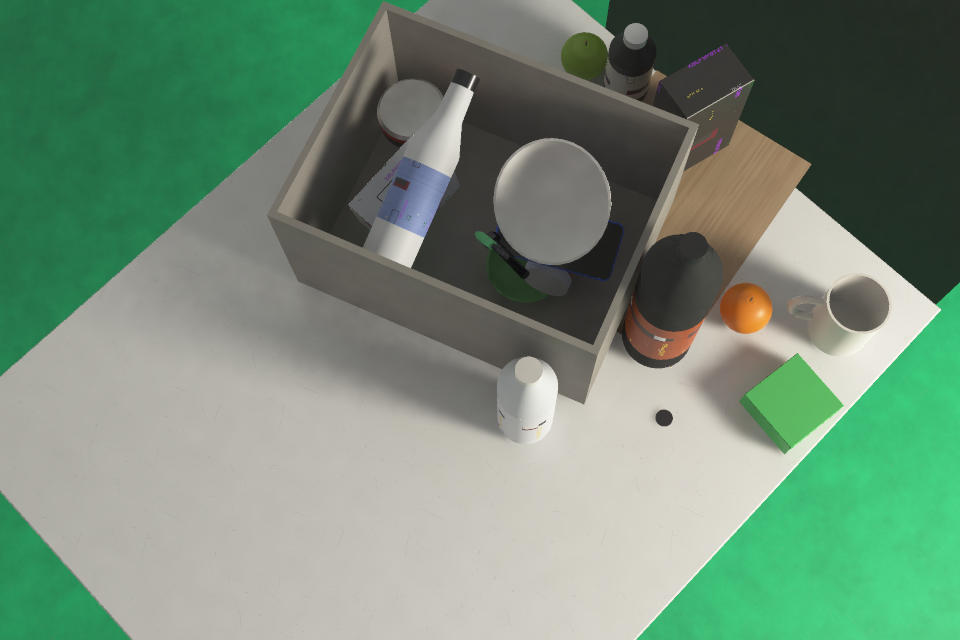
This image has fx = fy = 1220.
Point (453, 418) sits 5.0 feet from the camera.
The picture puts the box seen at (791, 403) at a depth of 4.8 feet.
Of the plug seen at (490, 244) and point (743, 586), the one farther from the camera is point (743, 586).
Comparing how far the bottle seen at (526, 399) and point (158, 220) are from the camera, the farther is point (158, 220).
